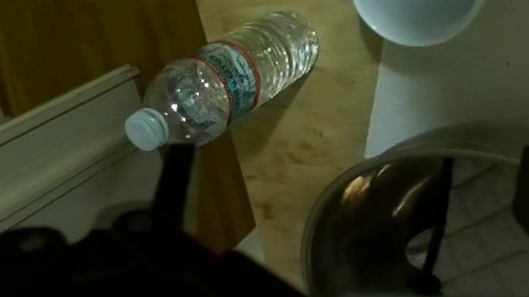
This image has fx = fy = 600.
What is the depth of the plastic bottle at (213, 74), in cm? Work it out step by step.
Actual size ≈ 5.8 cm
Edges: (198, 52), (243, 115)
Apparent size = √((243 − 198)² + (115 − 52)²) = 77 px
Distance = focal length × actual size ÷ apparent size = 600 × 5.8 ÷ 77 = 45.2 cm
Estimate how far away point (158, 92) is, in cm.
41.2
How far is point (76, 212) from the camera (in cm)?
184.0
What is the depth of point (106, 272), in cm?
11.2
